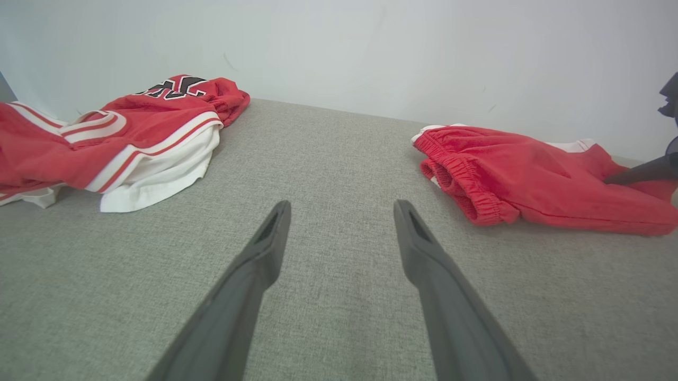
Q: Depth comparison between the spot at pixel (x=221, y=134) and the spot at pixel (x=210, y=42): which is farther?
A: The spot at pixel (x=210, y=42).
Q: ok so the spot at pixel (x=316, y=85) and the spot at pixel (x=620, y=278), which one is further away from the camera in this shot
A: The spot at pixel (x=316, y=85).
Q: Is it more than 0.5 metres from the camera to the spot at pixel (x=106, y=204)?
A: No.
